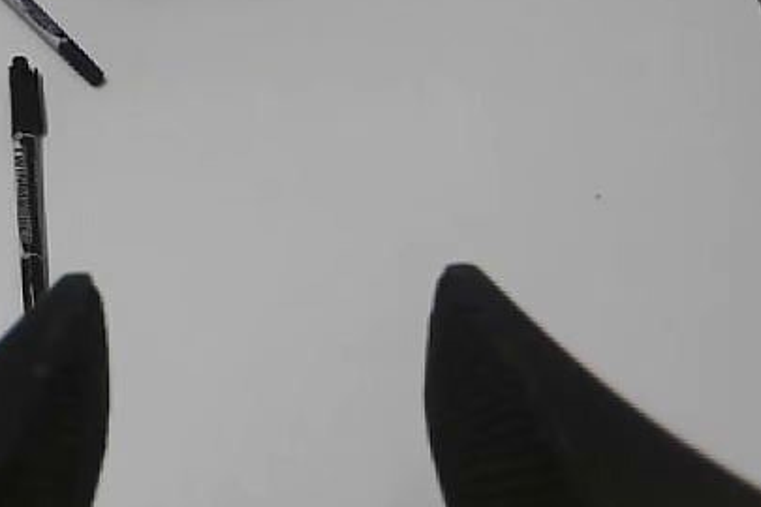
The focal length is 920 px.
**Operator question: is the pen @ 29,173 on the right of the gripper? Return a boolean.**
false

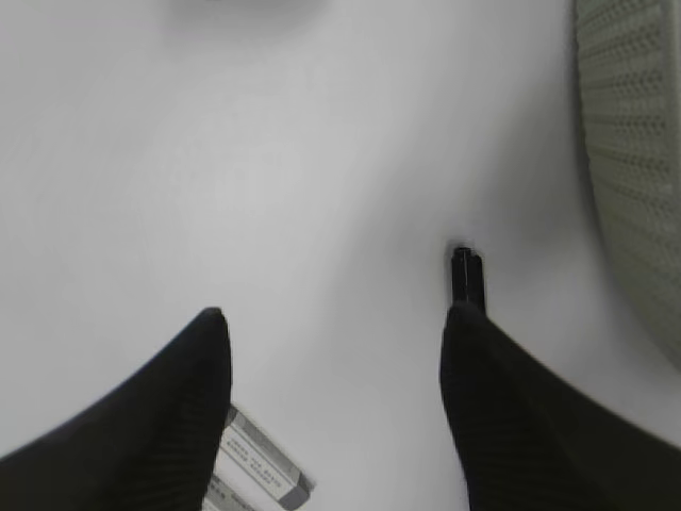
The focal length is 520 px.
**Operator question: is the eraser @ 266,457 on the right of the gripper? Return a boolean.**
false

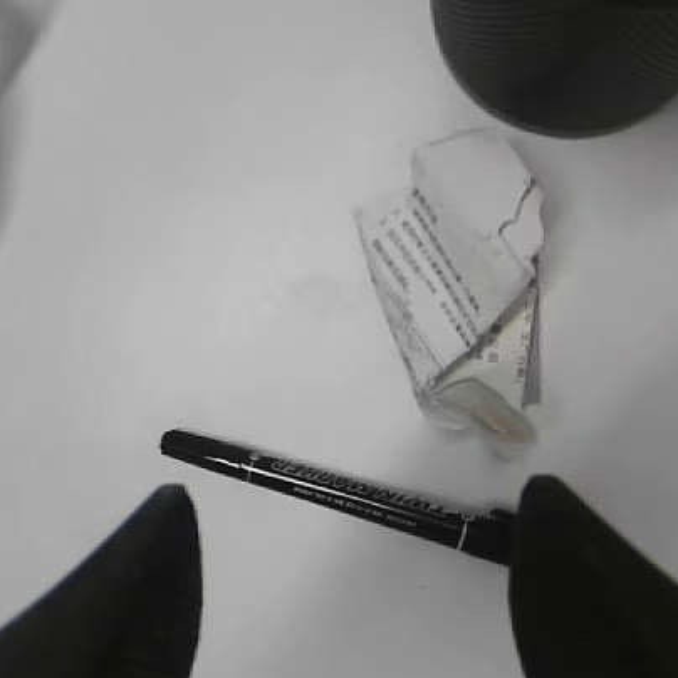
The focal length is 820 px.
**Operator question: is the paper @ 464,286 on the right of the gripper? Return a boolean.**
true

